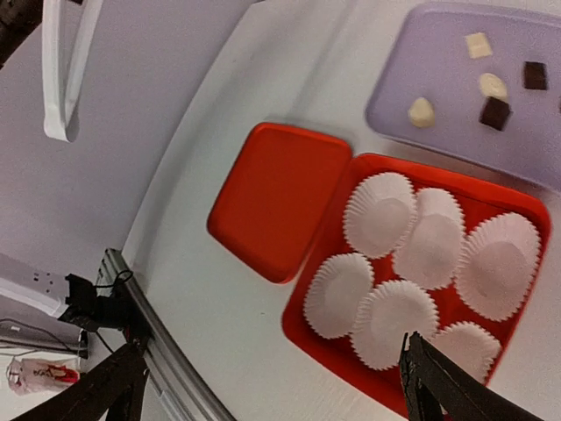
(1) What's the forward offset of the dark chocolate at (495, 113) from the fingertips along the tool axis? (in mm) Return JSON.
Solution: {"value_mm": 178}
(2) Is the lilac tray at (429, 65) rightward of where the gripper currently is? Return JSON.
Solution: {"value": true}
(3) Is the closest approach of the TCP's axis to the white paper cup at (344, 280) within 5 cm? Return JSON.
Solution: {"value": false}
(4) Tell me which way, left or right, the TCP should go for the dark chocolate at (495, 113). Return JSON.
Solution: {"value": "right"}
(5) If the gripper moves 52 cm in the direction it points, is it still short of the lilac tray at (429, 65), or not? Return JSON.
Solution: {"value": false}
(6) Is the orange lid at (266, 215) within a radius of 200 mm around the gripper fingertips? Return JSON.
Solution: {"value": false}
